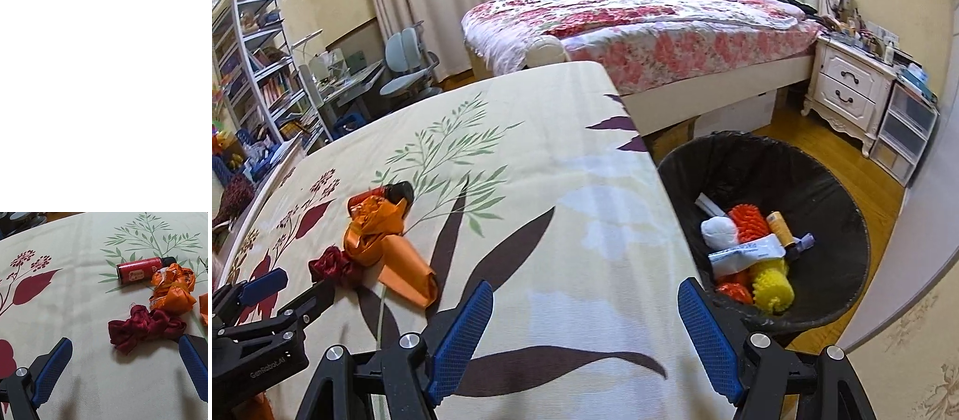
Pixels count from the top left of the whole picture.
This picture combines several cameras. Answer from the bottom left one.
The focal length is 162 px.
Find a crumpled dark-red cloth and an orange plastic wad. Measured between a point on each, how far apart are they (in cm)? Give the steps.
Crumpled dark-red cloth: at (144, 326), depth ≈ 12.8 cm
Orange plastic wad: at (173, 290), depth ≈ 13.6 cm
Difference in the image plane ≈ 3.9 cm
Depth difference = 13.6 − 12.8 = 0.8 cm
Straight-line distance = √(difference in the image plane² + depth difference²) = √(3.9² + 0.8²) = 4.0 cm
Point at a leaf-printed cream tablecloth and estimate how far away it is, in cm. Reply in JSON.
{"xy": [75, 282], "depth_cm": 20.2}
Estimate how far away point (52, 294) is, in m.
0.19
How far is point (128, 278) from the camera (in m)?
0.18
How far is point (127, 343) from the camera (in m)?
0.13
